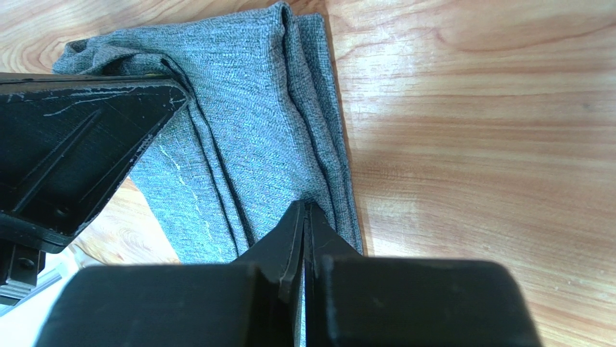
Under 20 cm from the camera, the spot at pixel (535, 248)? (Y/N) Y.
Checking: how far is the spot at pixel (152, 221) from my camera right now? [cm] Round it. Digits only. 29
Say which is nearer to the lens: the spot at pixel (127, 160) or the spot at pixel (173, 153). spot at pixel (127, 160)
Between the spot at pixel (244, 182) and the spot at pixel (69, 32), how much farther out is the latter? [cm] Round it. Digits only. 3
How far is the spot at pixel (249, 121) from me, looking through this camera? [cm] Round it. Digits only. 14
